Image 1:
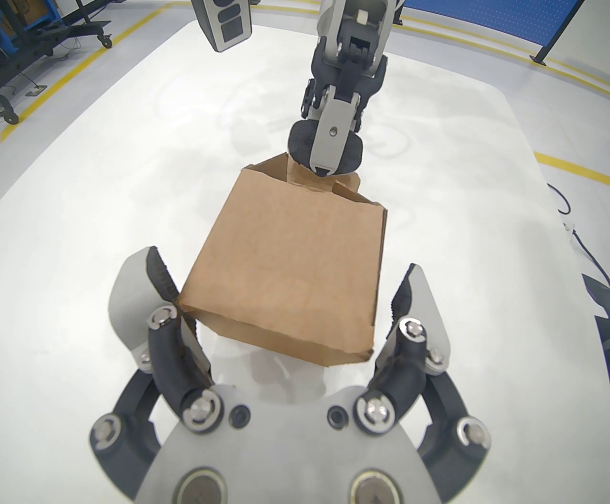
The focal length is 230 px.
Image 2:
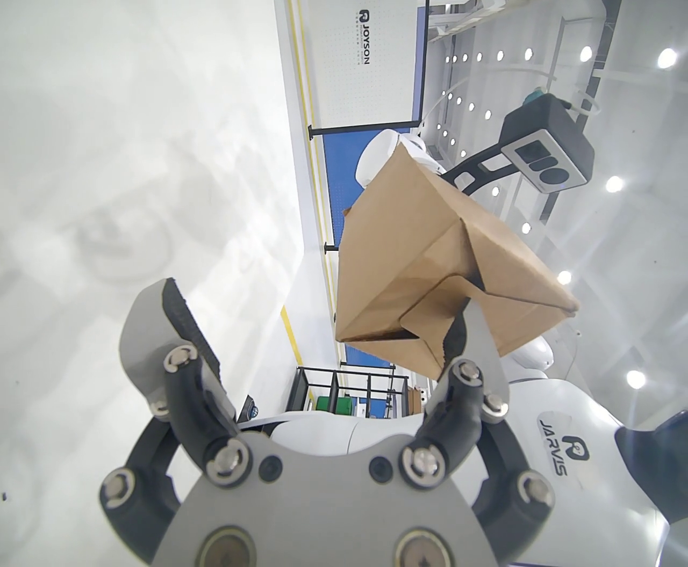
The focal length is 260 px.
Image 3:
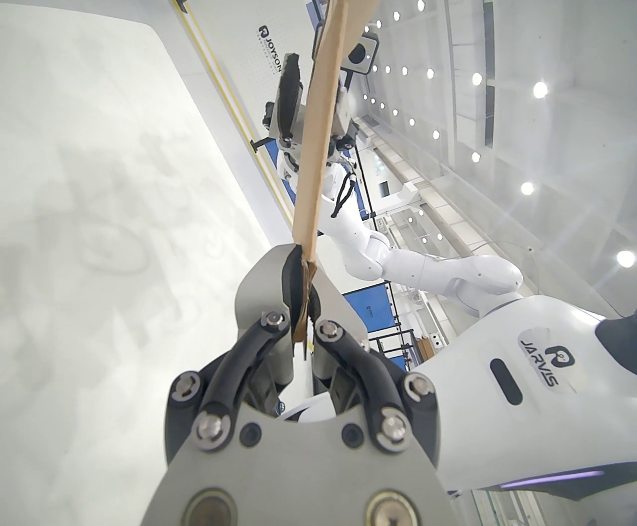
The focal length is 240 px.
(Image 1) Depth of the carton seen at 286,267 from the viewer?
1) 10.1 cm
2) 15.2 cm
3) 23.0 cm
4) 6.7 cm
1) 10.1 cm
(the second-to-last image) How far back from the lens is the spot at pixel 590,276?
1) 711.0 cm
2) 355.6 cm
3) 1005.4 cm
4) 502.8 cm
2) 355.6 cm
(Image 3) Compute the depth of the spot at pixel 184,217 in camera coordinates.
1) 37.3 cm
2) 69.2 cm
1) 37.3 cm
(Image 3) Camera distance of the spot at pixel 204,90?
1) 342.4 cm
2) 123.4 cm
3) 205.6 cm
3) 205.6 cm
